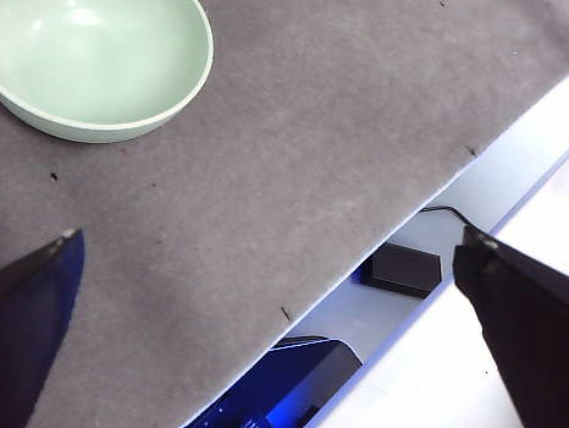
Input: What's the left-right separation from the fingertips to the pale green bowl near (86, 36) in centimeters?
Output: left: 12.5
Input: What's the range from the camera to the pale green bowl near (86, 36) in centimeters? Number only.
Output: 37.2
